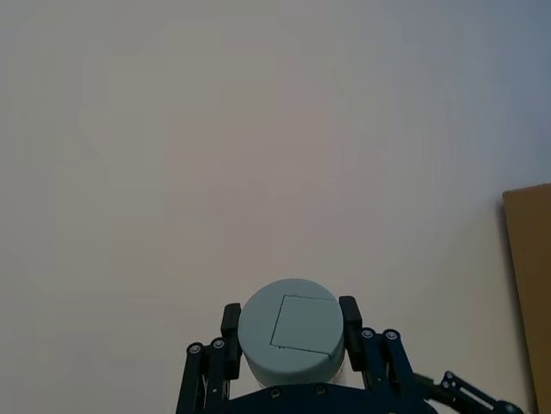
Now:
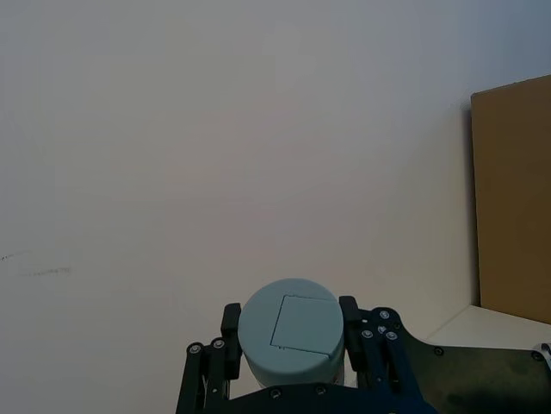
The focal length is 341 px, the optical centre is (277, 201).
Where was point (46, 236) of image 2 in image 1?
[119, 334]
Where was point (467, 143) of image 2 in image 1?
[504, 240]
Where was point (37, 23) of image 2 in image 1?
[133, 168]
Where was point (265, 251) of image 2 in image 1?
hidden
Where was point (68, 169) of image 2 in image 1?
[141, 277]
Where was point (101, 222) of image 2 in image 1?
[162, 322]
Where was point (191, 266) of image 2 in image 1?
hidden
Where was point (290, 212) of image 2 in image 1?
hidden
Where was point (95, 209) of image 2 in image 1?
[158, 310]
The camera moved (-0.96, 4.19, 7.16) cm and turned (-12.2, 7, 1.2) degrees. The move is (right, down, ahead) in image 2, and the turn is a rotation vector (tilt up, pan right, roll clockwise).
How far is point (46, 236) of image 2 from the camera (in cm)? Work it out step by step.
In image 1: (119, 334)
Lens distortion: small
With the camera's turn undone = (119, 334) rotated by (12.2, -7, -1.2) degrees = (79, 265)
Shift in x = 79 − 46 = 33 px
Pixels from centre = 79 − 277 = -198 px
Depth = (focal length × move right − pixels from centre × move ahead) ÷ shift = (341 × (-0.96) − (-198) × 7.16) ÷ 33 = (-327.36 − (-1417.68)) ÷ 33 = 1090.32 ÷ 33 = 33.0 cm
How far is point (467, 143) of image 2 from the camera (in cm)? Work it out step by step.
In image 1: (504, 240)
Lens distortion: small
With the camera's turn undone = (504, 240) rotated by (12.2, -7, -1.2) degrees = (448, 163)
Shift in y = 163 − 143 = 20 px
Pixels from centre = 163 − 201 = -38 px
Depth = (focal length × move down − pixels from centre × move ahead) ÷ shift = (341 × 4.19 − (-38) × 7.16) ÷ 20 = (1428.79 − (-272.08)) ÷ 20 = 1700.87 ÷ 20 = 85.0 cm
